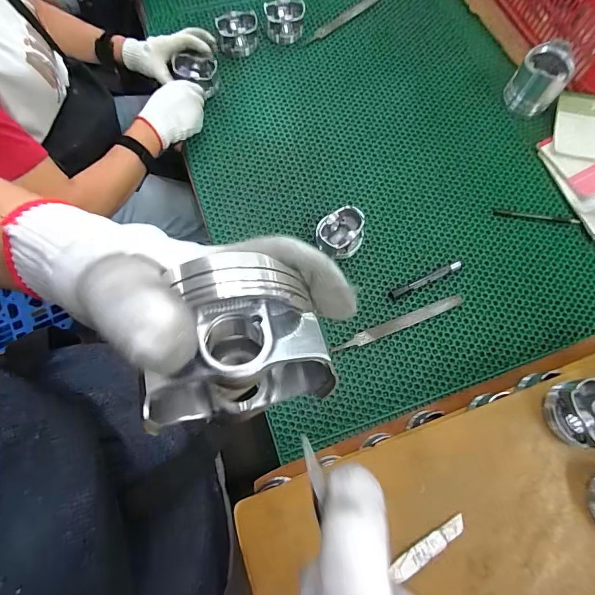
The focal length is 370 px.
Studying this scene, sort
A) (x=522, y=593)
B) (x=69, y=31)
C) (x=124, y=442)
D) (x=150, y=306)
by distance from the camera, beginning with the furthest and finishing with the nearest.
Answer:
(x=69, y=31), (x=522, y=593), (x=124, y=442), (x=150, y=306)

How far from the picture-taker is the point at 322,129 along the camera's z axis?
0.73m

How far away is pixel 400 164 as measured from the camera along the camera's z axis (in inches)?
27.94

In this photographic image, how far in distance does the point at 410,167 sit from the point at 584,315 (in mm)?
398

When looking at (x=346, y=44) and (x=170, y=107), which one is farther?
(x=346, y=44)

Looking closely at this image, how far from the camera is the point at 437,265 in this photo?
0.64 meters

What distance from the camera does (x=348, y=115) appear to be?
0.74 m

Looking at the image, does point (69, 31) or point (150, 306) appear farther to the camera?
point (69, 31)

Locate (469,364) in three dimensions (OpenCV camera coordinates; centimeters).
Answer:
(28.0, 10.9, 59.7)

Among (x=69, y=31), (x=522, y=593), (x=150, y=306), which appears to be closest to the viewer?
(x=150, y=306)

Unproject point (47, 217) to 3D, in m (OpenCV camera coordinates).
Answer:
(-0.126, -0.040, 0.185)

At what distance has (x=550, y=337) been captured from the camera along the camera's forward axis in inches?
23.99

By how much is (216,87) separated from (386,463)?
74.1cm

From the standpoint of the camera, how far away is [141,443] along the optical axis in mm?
312

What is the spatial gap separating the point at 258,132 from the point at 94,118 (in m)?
0.29

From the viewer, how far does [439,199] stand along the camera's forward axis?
2.233 ft

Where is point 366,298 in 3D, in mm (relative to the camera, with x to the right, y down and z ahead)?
(117, 2, 622)

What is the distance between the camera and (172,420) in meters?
0.17

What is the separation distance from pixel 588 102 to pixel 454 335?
53.8 centimetres

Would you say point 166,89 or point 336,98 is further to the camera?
point 336,98

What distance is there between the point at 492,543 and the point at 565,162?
0.66 meters

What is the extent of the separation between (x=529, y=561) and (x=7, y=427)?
21.10 inches

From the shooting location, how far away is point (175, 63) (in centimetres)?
69.2
